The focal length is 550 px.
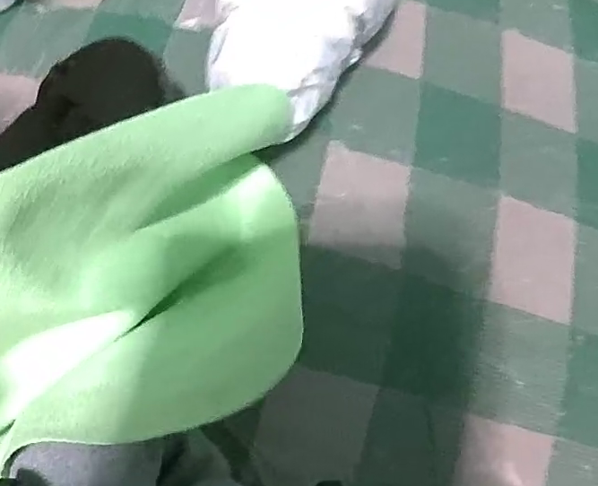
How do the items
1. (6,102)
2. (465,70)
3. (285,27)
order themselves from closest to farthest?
(285,27)
(6,102)
(465,70)

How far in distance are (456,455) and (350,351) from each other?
43mm

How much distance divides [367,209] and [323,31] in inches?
2.12

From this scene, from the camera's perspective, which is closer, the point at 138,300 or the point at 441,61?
the point at 138,300

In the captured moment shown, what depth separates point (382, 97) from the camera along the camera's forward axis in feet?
0.592

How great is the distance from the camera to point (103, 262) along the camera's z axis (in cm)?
12.1

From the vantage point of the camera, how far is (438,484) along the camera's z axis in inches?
5.55

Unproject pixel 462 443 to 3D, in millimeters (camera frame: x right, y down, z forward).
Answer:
(49, 54, 146)

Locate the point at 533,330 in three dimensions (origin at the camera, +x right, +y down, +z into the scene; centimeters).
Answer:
(7.3, 2.3, 15.9)

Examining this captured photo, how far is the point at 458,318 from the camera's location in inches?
6.25

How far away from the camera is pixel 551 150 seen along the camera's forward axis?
17.9cm

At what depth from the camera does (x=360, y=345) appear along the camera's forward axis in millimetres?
154

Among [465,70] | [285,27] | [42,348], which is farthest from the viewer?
[465,70]

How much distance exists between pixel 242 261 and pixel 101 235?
0.118ft

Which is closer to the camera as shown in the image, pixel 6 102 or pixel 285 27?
pixel 285 27

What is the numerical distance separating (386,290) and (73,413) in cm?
9.4

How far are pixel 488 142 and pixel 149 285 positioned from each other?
0.396ft

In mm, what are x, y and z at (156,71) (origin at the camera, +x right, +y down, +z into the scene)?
(-36, -47, 142)

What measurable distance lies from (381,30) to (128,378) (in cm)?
14.7

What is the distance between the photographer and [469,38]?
18.9cm

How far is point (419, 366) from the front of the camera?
0.502 ft

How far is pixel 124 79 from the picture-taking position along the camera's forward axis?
0.136 metres
